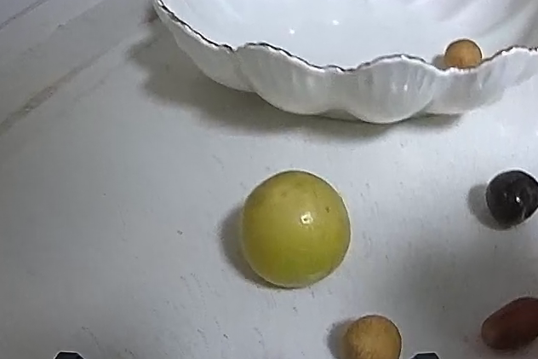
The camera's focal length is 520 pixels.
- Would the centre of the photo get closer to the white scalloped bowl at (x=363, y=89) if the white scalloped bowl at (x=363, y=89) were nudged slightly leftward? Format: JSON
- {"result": "yes"}
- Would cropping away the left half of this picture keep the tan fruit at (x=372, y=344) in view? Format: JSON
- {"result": "yes"}
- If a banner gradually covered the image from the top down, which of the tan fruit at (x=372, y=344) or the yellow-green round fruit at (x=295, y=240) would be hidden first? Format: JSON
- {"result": "the yellow-green round fruit"}
